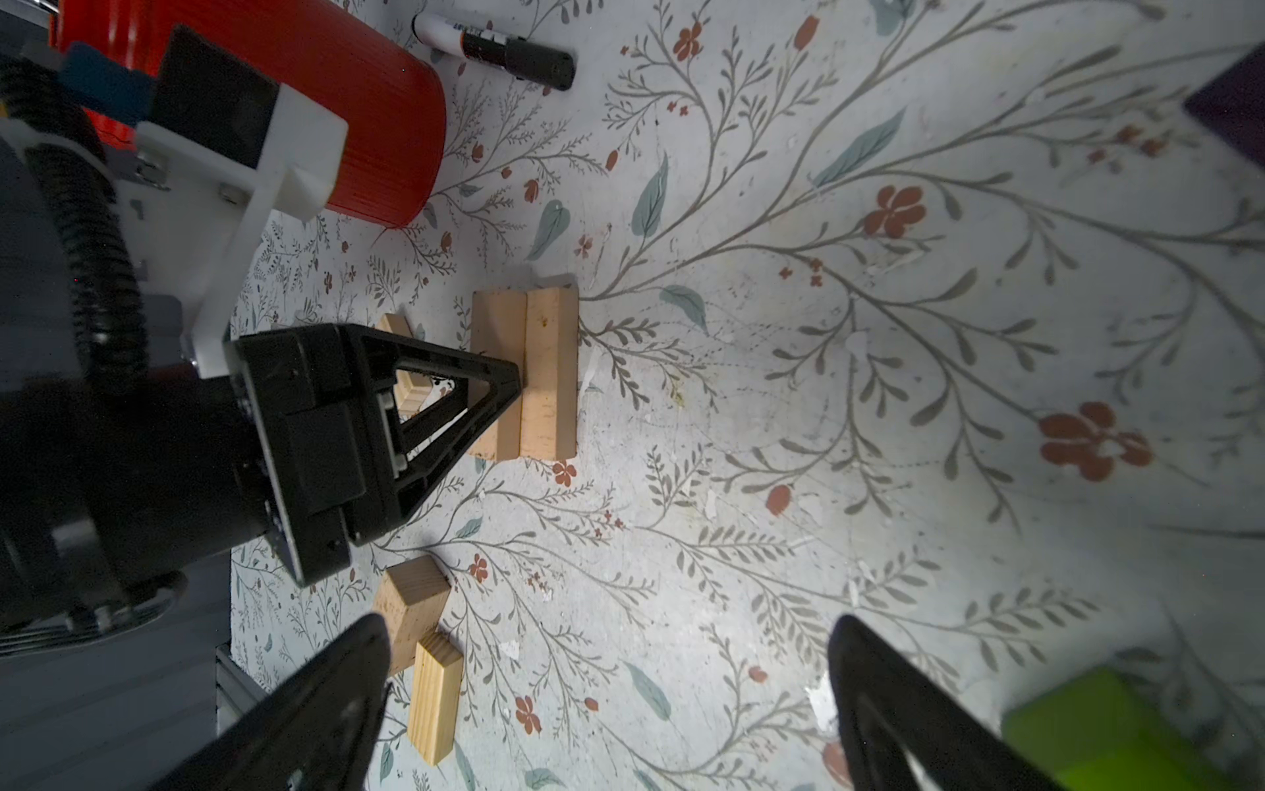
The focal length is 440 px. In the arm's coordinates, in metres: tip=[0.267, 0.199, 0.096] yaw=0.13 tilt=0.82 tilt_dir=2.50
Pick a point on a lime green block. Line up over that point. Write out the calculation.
Lime green block: at (1109, 732)
Spot straight below the gripper: (748, 545)
Offset right in the image: about 0.085 m
Offset up in the image: about -0.019 m
Image right, in the arm's axes = (cos(yaw), sin(yaw)) = (cos(0.13), sin(0.13)) = (0.992, 0.130)
Image up, in the arm's axes = (-sin(yaw), cos(yaw)) = (-0.130, 0.992)
Move = offset right * image right + offset up * image up = 0.085 * (0.992, 0.130) + (-0.019) * (-0.130, 0.992) = (0.087, -0.008) m
New position = tip + move = (0.267, 0.199) + (0.087, -0.008) = (0.354, 0.191) m
Distance to move = sqrt(0.087^2 + (-0.008)^2) = 0.087 m
Lined up already (within 0.02 m)? 0.087 >= 0.02, so no
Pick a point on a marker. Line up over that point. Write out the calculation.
Marker: at (493, 51)
Spot straight below the gripper: (748, 545)
Offset right in the image: about -0.120 m
Offset up in the image: about 0.221 m
Image right, in the arm's axes = (cos(yaw), sin(yaw)) = (cos(0.13), sin(0.13)) = (0.992, 0.130)
Image up, in the arm's axes = (-sin(yaw), cos(yaw)) = (-0.130, 0.992)
Move = offset right * image right + offset up * image up = -0.120 * (0.992, 0.130) + 0.221 * (-0.130, 0.992) = (-0.148, 0.204) m
New position = tip + move = (0.267, 0.199) + (-0.148, 0.204) = (0.119, 0.403) m
Distance to move = sqrt((-0.148)^2 + 0.204^2) = 0.252 m
Lined up already (within 0.02 m)? 0.252 >= 0.02, so no
